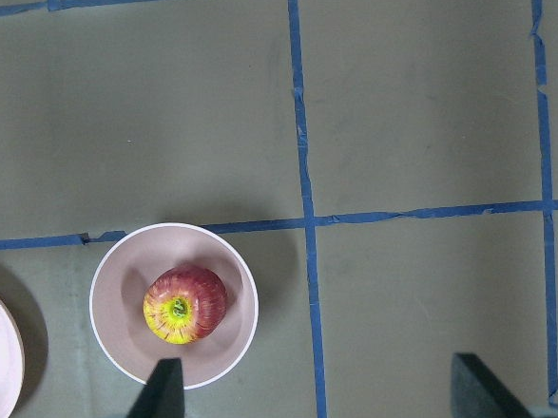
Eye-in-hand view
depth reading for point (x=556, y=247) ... 431 millimeters
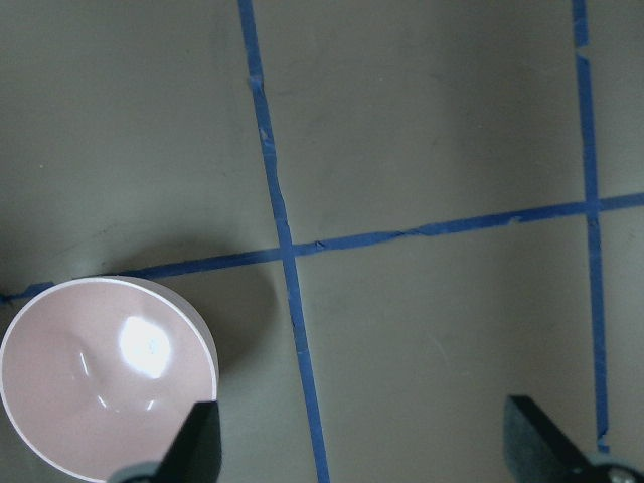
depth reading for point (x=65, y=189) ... 359 millimeters
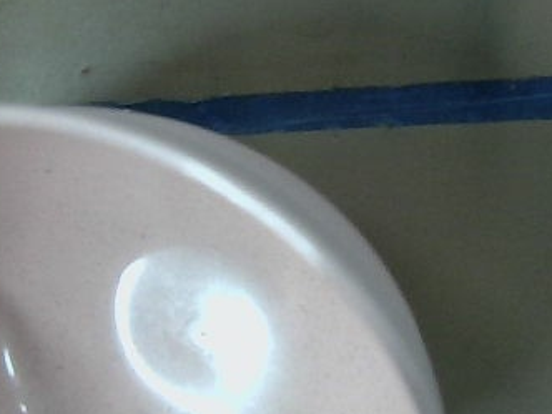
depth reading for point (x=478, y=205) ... 183 millimeters
